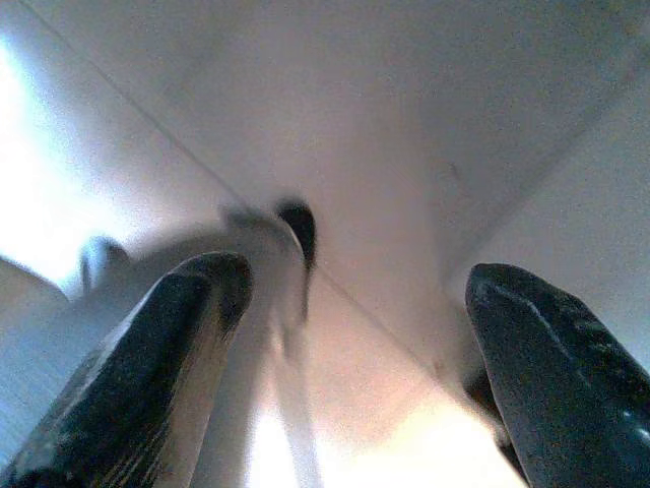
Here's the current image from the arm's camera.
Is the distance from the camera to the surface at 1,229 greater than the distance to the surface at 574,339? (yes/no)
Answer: yes
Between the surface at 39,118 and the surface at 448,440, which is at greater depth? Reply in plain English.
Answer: Probably the surface at 448,440.
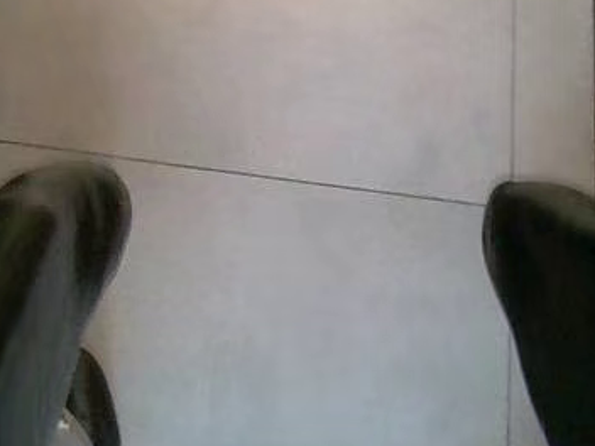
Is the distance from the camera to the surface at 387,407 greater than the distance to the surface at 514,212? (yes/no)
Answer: yes
